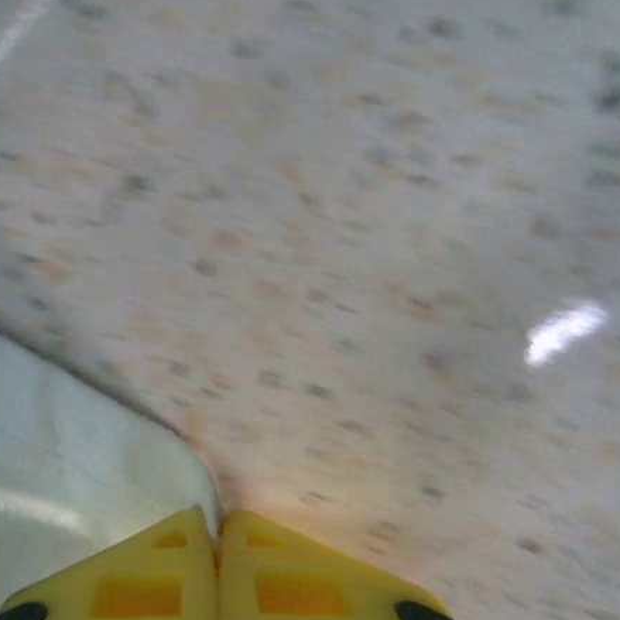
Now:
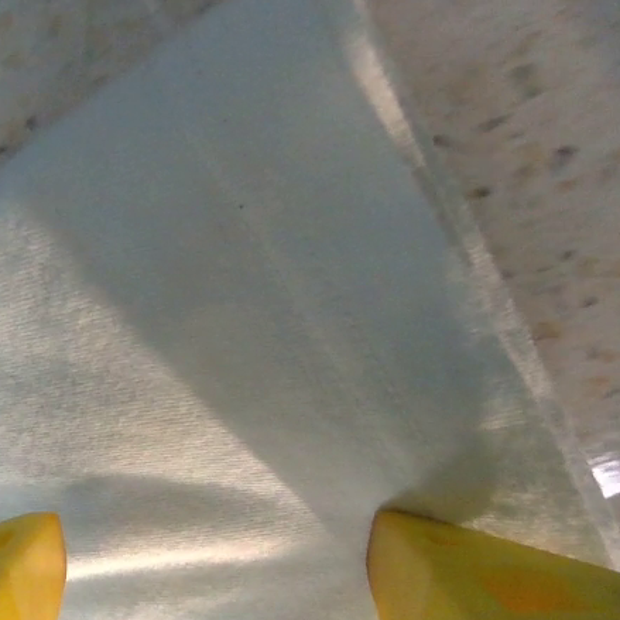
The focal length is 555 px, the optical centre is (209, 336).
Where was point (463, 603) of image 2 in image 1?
on the gripper
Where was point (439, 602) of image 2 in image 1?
on the gripper
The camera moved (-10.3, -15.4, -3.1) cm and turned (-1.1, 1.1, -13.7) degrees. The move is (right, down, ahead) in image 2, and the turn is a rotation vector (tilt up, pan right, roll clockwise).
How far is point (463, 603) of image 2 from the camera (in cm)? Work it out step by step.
In image 1: it moves with the camera, so can't triangulate
Depth ≈ 6.2 cm
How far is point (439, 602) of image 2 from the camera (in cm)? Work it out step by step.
In image 1: it moves with the camera, so can't triangulate
Depth ≈ 6.7 cm
